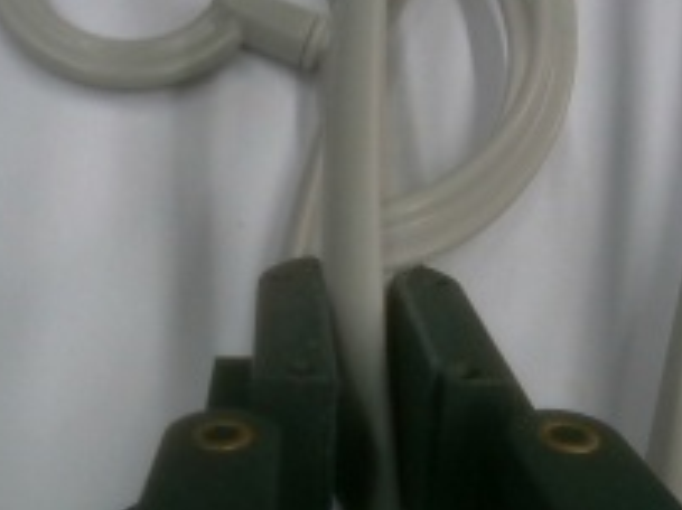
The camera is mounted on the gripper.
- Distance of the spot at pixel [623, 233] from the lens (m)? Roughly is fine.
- Somewhere near 0.19 m.
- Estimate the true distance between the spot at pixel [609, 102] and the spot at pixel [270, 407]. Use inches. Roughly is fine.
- That's roughly 6 in.
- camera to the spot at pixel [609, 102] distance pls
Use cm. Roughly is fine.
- Somewhere near 20 cm.
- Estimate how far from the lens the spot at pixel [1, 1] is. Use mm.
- About 162 mm.
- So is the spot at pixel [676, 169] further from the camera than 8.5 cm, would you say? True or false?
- true
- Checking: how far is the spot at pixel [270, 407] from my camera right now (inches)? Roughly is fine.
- The spot at pixel [270, 407] sits about 3 in away.
